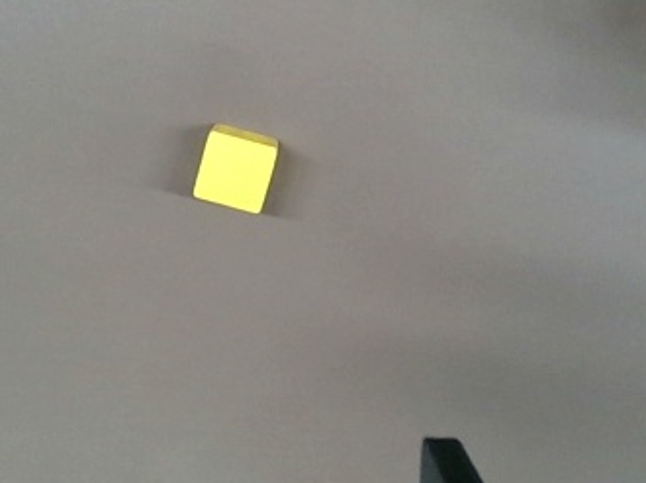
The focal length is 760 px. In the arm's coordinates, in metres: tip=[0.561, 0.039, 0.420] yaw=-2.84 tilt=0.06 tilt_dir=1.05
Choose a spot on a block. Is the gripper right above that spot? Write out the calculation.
Block: at (233, 169)
Where the gripper would land: (259, 180)
Gap right in the picture: about -0.017 m
Gap up in the picture: about 0.009 m
Picture right, in the arm's axes = (cos(yaw), sin(yaw)) = (cos(-2.84), sin(-2.84)) = (-0.955, -0.297)
Picture up, in the arm's axes = (-sin(yaw), cos(yaw)) = (0.297, -0.955)
Move = gap right * picture right + gap up * picture up = -0.017 * (-0.955, -0.297) + 0.009 * (0.297, -0.955) = (0.019, -0.004) m
Goal = tip + move = (0.561, 0.039) + (0.019, -0.004) = (0.580, 0.035) m
Distance to move = sqrt(0.019^2 + (-0.004)^2) = 0.019 m
Lined up (within 0.02 m)? 0.019 < 0.02, so yes
